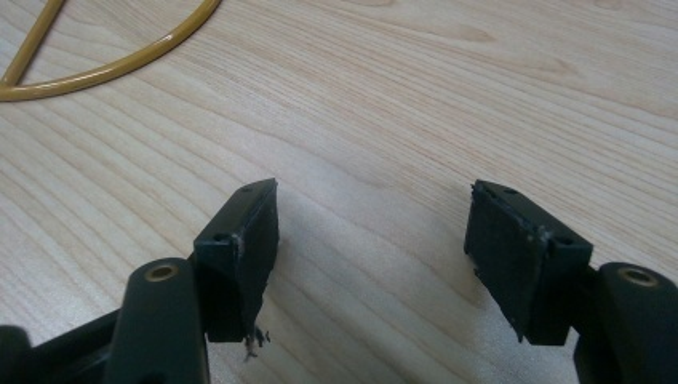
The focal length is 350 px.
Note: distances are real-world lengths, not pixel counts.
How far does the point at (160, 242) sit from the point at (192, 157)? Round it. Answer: 0.03 meters
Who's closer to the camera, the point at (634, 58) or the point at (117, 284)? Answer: The point at (117, 284)
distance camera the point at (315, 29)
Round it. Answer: 0.16 meters
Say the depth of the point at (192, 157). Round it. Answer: 0.12 meters
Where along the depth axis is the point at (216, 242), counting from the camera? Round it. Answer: 0.06 meters
